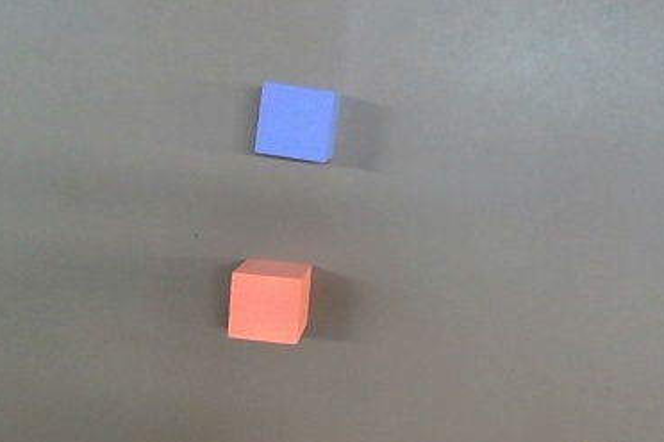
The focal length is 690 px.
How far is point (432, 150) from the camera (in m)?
0.646
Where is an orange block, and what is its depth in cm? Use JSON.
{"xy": [268, 305], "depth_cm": 60.5}
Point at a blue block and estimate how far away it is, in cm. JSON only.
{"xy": [297, 114], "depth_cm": 57.9}
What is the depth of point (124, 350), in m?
0.679
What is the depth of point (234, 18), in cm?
62.7
